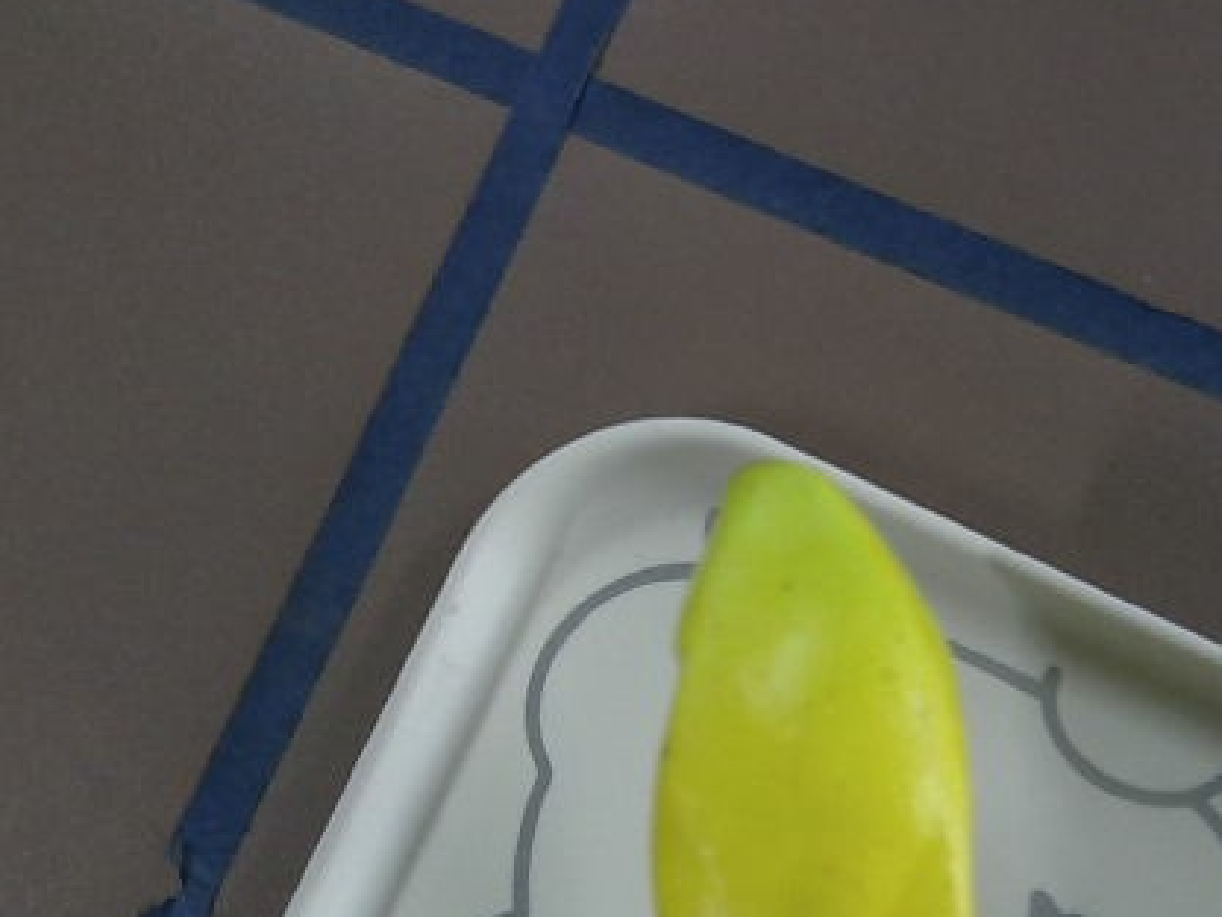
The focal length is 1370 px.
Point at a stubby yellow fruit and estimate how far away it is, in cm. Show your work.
Pixel: (818, 903)
Opposite edges: (655, 877), (971, 852)
Apparent size = √((971 − 655)² + (877 − 852)²) = 317 px
Real size ≈ 3.3 cm
Distance from the camera = focal length × real size / apparent size = 1370 × 3.3 / 317 = 14.3 cm
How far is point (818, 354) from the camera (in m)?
0.210
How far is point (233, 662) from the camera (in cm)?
21.0
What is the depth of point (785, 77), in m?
0.214
